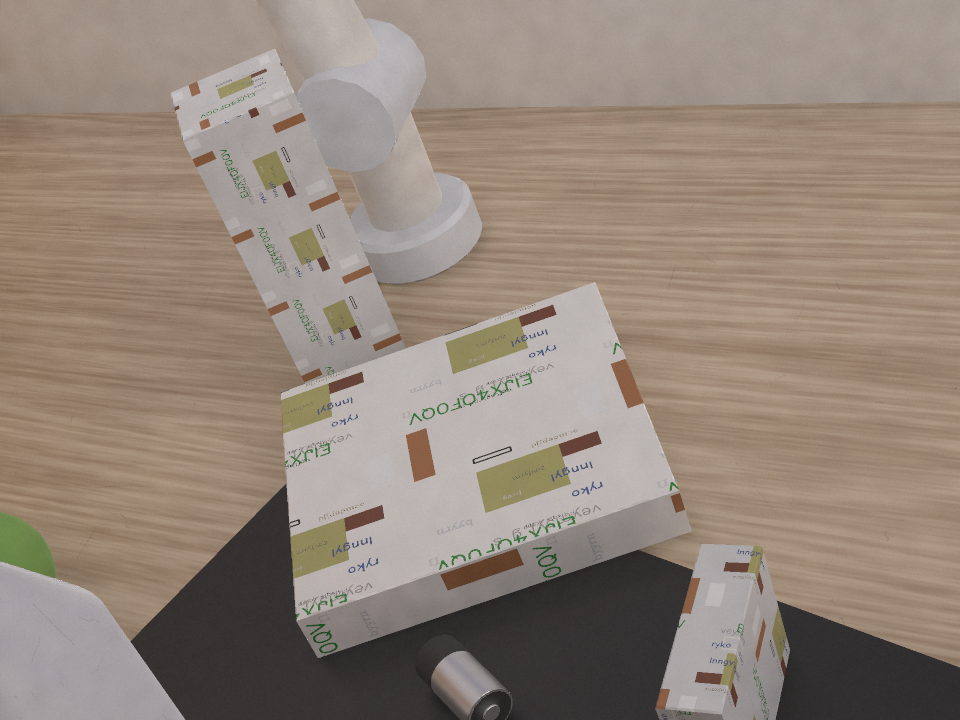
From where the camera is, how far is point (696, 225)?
3.194ft

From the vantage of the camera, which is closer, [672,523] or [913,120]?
[672,523]

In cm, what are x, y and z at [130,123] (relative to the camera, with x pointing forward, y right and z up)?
(137.9, -33.3, 22.5)

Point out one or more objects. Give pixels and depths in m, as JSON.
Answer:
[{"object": "box", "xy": [726, 641], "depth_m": 0.606}]

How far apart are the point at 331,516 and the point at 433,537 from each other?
2.74 inches

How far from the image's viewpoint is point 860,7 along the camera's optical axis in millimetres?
975

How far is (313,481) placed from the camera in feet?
2.741

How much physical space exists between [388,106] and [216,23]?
0.389 metres

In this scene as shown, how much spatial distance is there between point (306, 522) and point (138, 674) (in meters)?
0.315

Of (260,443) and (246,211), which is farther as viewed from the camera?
(260,443)

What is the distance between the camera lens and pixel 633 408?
2.623 ft

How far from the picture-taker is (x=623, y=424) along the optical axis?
792 millimetres

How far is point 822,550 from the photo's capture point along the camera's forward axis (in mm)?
728

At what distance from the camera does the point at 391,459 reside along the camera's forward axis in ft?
2.721

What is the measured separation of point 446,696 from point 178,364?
0.421 m

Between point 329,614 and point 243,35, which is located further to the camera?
point 243,35

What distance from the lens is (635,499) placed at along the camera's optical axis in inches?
29.36

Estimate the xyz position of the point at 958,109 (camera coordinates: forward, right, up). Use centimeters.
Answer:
(98.3, 32.5, 17.0)
